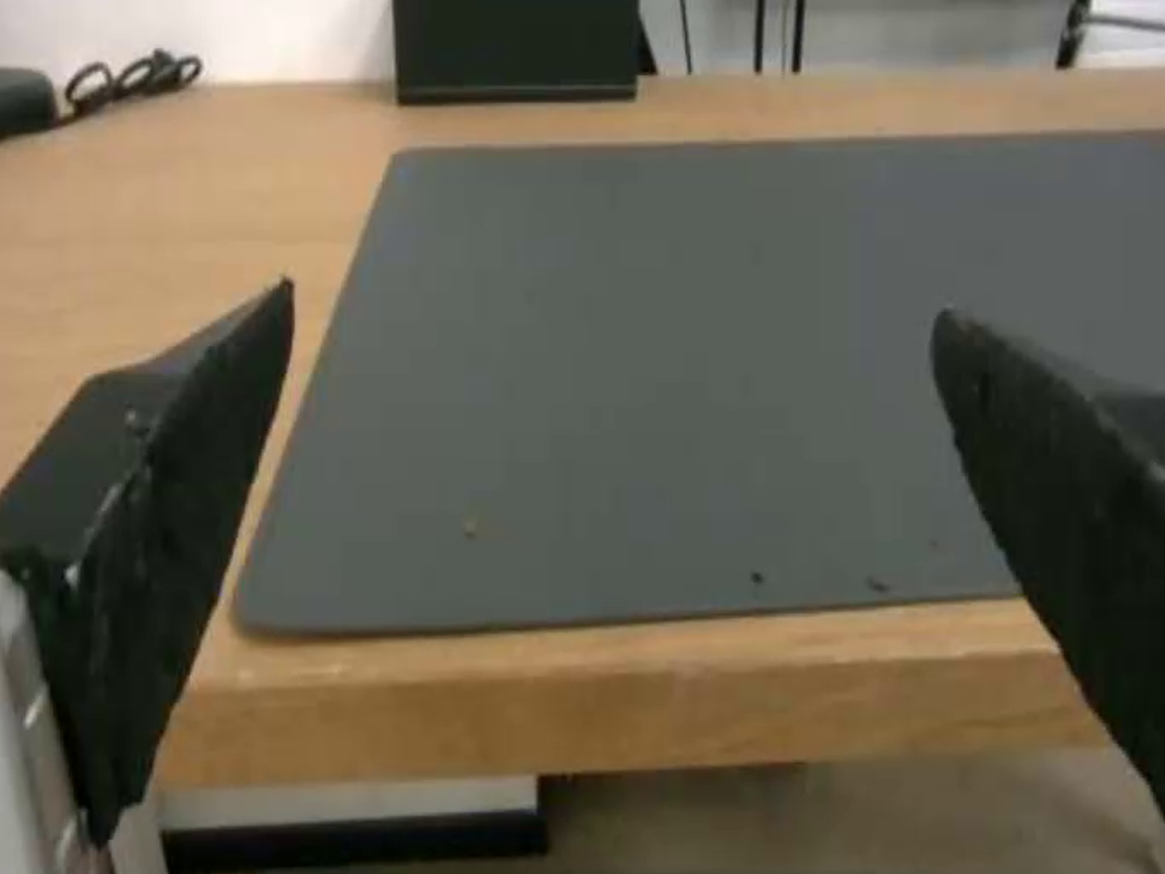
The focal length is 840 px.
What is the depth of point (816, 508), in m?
0.237
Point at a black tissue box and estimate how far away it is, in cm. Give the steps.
Position in the image: (497, 21)
Endpoints: (395, 24), (638, 22)
Size in the image = √((638 - 395)² + (24 - 22)²) = 243 px
Physical size ≈ 19.9 cm
Distance from the camera = focal length × physical size / size in the image = 840 × 19.9 / 243 = 68.8 cm
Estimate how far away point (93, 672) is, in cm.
7.9
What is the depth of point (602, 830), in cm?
111.4
